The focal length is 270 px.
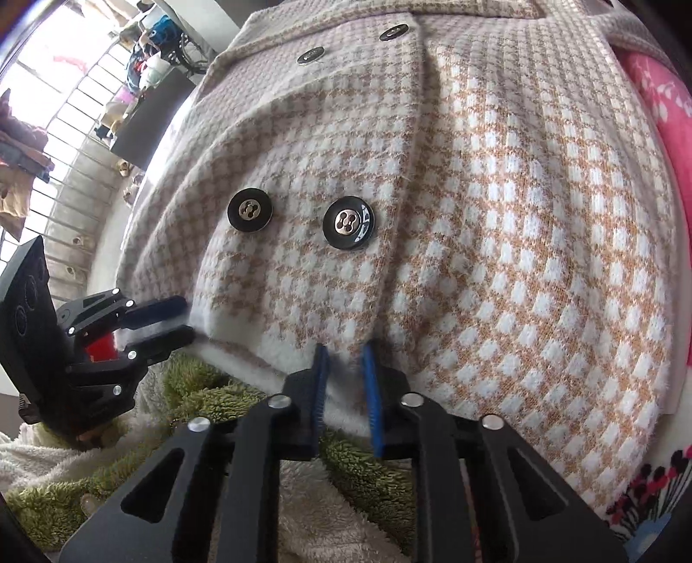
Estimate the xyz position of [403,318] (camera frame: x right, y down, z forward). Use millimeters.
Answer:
(27, 14, 118)

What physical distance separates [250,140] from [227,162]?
2.4 centimetres

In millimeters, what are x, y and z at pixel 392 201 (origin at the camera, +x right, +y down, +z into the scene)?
(24, -41, 122)

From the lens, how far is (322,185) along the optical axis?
0.137 metres

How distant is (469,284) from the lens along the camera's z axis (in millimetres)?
114

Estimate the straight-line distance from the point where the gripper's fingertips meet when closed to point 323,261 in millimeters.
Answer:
50

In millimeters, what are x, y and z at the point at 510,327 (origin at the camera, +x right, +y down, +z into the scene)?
(75, 18, 102)

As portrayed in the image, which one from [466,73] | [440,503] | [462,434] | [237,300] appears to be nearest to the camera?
[440,503]

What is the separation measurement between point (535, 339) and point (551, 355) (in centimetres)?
1.1

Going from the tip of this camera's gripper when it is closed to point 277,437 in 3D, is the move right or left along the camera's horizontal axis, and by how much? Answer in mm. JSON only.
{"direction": "left", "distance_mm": 20}

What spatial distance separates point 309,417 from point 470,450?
0.166 ft

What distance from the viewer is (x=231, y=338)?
0.528ft

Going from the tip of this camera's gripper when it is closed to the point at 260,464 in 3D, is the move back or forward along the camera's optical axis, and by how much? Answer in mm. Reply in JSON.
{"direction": "back", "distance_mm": 78}

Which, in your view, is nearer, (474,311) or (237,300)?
(474,311)

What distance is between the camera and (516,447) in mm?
52

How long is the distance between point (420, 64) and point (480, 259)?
0.125m

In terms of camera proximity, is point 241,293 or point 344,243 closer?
point 344,243

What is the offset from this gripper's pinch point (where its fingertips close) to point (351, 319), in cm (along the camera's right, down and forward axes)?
(0.3, -2.2, -0.8)

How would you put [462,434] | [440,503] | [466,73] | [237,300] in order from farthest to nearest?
[237,300] → [466,73] → [462,434] → [440,503]

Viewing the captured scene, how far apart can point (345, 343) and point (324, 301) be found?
0.075ft

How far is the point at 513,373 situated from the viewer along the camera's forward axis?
97 mm

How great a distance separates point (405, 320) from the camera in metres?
0.118

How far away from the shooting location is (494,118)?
9.7cm

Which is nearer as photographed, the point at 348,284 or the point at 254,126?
the point at 348,284

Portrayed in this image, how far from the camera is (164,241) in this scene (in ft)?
0.623

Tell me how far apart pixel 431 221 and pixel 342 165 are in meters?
0.057

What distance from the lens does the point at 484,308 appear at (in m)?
0.109
